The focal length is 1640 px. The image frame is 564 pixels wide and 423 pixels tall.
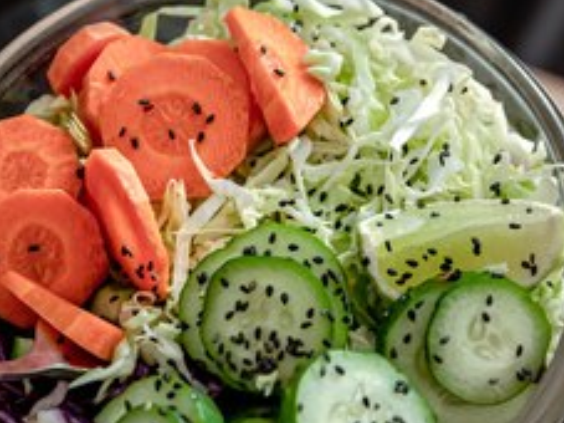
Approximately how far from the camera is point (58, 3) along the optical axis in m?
1.11

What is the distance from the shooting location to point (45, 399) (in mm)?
734

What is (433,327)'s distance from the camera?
715 millimetres

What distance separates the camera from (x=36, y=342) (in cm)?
73

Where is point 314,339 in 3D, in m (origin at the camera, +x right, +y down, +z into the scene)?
(0.01, 0.06, 0.71)

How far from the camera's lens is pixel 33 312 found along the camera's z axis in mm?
739

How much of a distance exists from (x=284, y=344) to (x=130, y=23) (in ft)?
0.77

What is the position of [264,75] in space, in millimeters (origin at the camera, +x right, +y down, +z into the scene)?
(-8, -63, 758)

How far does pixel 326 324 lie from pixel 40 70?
0.22 m

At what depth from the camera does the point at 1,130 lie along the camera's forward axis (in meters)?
0.77

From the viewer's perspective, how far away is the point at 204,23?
0.82 meters

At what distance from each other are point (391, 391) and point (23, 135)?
0.21m

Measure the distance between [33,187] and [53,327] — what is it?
7cm

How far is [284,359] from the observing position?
0.71 metres

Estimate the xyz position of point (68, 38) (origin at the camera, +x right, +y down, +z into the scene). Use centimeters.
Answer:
(-11, -9, 83)

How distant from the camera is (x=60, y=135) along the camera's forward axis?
0.77 metres

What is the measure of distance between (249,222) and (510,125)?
0.16 metres

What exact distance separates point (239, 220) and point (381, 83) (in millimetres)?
109
